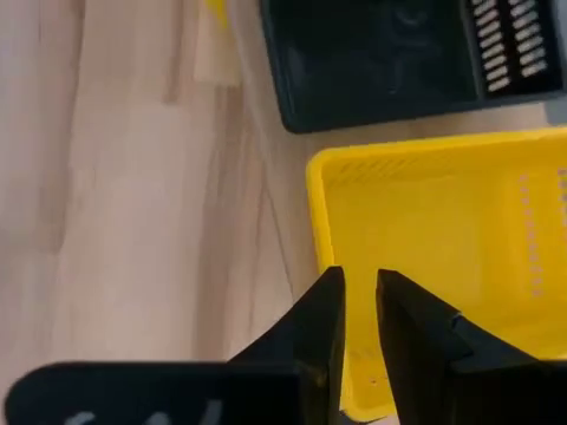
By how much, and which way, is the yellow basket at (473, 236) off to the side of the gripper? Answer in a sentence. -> Lining my fingers up with the yellow basket at (473, 236) takes a sideways move of 75mm right.
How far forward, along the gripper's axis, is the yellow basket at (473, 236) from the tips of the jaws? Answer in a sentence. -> The forward offset of the yellow basket at (473, 236) from the gripper's fingertips along the approach axis is 115mm.
